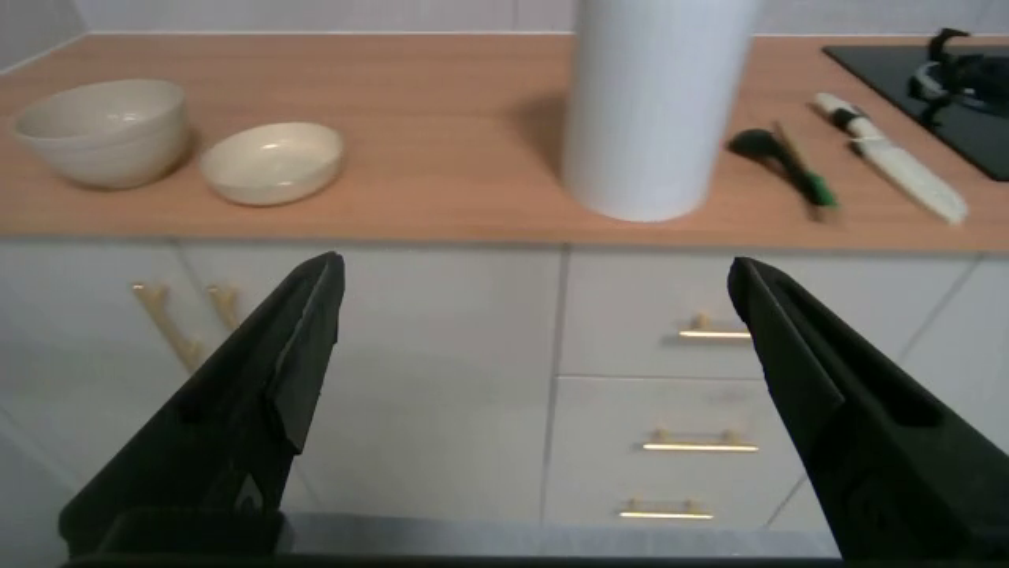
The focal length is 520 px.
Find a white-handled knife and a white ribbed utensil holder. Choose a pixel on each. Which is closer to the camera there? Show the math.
White-handled knife: pixel (891, 153), depth ≈ 52.8 cm
White ribbed utensil holder: pixel (655, 97), depth ≈ 37.7 cm
Comparison: 37.7 < 52.8
Closer: white ribbed utensil holder
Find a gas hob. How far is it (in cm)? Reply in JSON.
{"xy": [938, 79], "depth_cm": 66.7}
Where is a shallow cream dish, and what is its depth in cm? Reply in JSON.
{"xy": [271, 161], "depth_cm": 53.3}
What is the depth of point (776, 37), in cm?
84.7
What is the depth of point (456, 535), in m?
0.978
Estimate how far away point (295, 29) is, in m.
0.882
